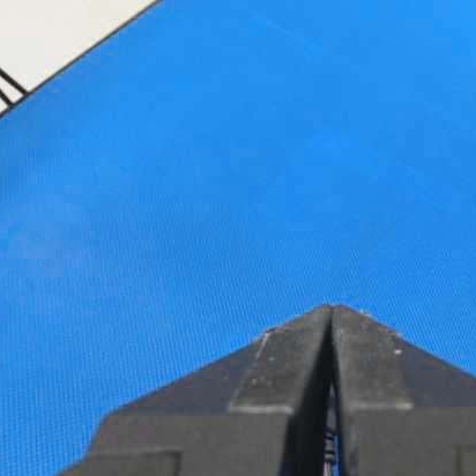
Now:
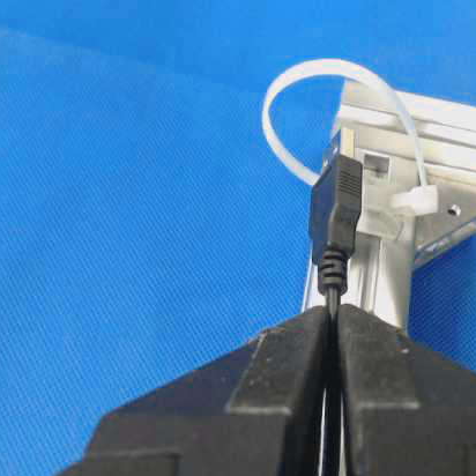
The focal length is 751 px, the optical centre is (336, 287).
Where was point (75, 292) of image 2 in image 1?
out of view
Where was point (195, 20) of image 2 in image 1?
out of view
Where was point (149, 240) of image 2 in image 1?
out of view
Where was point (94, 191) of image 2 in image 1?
out of view
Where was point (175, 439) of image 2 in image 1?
on the gripper
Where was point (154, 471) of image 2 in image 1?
on the gripper
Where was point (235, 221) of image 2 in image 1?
out of view
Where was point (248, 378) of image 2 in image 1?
on the gripper
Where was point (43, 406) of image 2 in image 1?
out of view
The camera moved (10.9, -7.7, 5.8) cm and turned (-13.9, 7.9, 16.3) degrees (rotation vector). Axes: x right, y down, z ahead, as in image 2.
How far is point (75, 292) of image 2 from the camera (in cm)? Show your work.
Match in image 1: out of view, so can't triangulate
Depth ≈ 23.1 cm
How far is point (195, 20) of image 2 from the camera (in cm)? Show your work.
Match in image 1: out of view, so can't triangulate
Depth ≈ 29.3 cm
